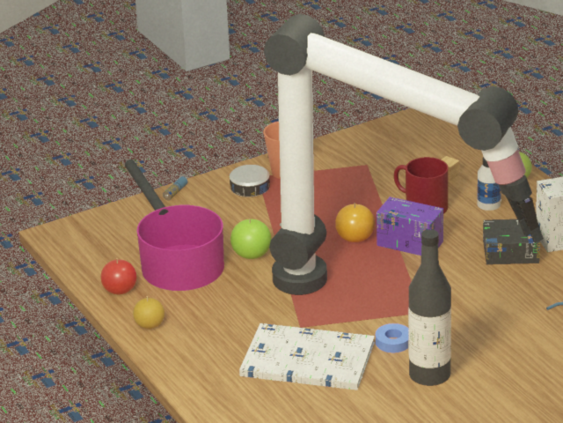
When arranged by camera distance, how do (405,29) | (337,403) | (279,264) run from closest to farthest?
1. (337,403)
2. (279,264)
3. (405,29)

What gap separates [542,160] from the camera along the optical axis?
5.655 m

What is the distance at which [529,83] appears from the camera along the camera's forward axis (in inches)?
238.37

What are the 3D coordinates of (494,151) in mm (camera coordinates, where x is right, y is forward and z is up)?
(377, 3513, 106)

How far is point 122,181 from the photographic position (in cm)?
565.0

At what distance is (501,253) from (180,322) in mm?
650

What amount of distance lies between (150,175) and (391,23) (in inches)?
46.29

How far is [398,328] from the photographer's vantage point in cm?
373.0

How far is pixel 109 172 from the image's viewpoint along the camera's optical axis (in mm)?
5695

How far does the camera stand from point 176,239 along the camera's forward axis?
13.212 ft

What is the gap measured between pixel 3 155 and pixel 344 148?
1.731 metres

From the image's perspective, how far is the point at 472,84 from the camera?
6064 millimetres

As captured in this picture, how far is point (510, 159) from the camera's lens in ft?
11.564

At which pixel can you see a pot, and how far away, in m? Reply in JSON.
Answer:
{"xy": [178, 241], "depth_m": 4.031}

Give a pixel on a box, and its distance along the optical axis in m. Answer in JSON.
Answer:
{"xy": [508, 243], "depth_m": 3.909}

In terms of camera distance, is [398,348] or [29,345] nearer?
[398,348]

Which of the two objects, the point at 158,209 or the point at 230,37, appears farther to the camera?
the point at 230,37

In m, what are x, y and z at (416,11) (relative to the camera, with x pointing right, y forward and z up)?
(0.442, 6.510, 0.655)

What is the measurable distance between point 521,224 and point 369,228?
1.480 ft
